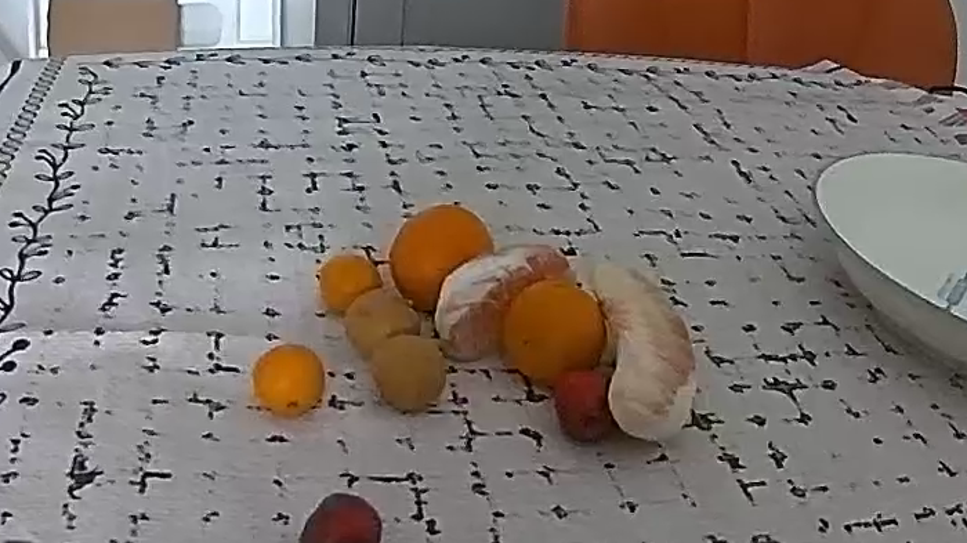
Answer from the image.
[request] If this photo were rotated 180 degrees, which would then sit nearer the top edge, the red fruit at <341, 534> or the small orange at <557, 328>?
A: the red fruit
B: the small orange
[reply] A
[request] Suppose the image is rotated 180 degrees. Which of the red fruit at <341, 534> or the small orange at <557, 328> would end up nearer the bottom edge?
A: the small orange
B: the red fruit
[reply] A
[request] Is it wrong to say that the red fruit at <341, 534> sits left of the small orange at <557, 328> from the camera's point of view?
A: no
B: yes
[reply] A
